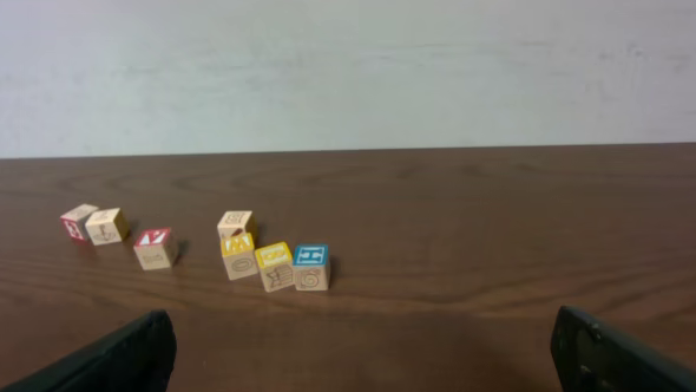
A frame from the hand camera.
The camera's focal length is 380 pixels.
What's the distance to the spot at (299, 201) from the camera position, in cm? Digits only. 49.0
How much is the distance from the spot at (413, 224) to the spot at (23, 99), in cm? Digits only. 68.3
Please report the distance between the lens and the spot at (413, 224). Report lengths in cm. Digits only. 42.3
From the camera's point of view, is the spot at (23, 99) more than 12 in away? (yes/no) yes
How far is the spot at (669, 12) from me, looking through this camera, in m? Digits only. 0.468
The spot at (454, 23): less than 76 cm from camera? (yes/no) yes
